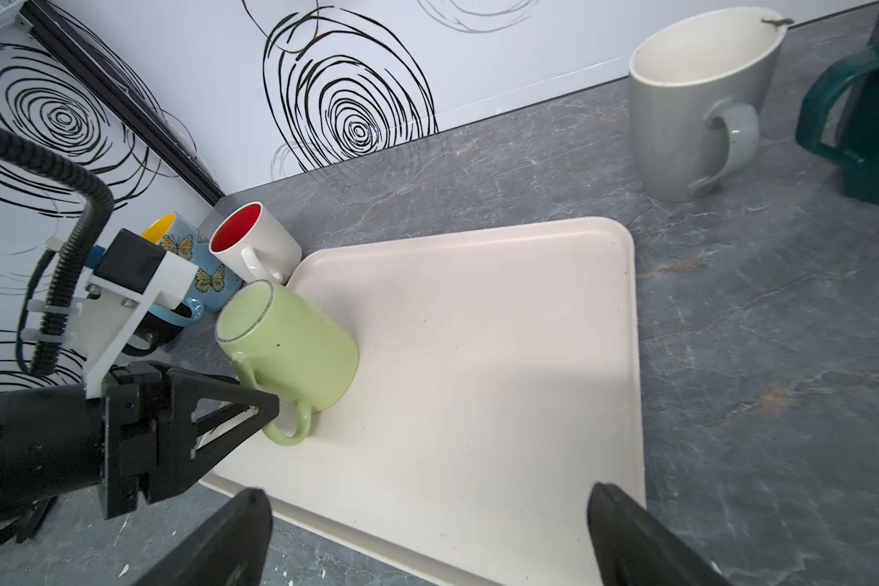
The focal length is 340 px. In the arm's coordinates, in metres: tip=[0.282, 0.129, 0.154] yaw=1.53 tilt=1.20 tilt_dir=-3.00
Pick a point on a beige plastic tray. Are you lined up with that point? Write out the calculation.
Beige plastic tray: pixel (444, 471)
Where the gripper would land if lowered vertically: (533, 561)
Offset right in the image ≈ -0.053 m
Offset up in the image ≈ 0.051 m
Image right, in the arm's axes = (cos(yaw), sin(yaw)) = (cos(1.53), sin(1.53)) = (0.041, 0.999)
Image up, in the arm's axes = (-sin(yaw), cos(yaw)) = (-0.999, 0.041)
Move = offset right · image right + offset up · image up = -0.053 · (0.041, 0.999) + 0.051 · (-0.999, 0.041) = (-0.053, -0.051) m
New position = tip + move = (0.282, 0.129) + (-0.053, -0.051) = (0.229, 0.078) m
Distance to move = √((-0.053)² + (-0.051)²) = 0.074 m
Lined up (within 0.02 m)? 0.074 ≥ 0.02, so no
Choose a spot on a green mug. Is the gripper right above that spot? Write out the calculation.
Green mug: pixel (293, 353)
Where the gripper would land if lowered vertically: (533, 561)
Offset right in the image ≈ -0.153 m
Offset up in the image ≈ 0.127 m
Image right, in the arm's axes = (cos(yaw), sin(yaw)) = (cos(1.53), sin(1.53)) = (0.041, 0.999)
Image up, in the arm's axes = (-sin(yaw), cos(yaw)) = (-0.999, 0.041)
Move = offset right · image right + offset up · image up = -0.153 · (0.041, 0.999) + 0.127 · (-0.999, 0.041) = (-0.133, -0.148) m
New position = tip + move = (0.282, 0.129) + (-0.133, -0.148) = (0.149, -0.019) m
Distance to move = √((-0.133)² + (-0.148)²) = 0.199 m
Lined up (within 0.02 m)? 0.199 ≥ 0.02, so no
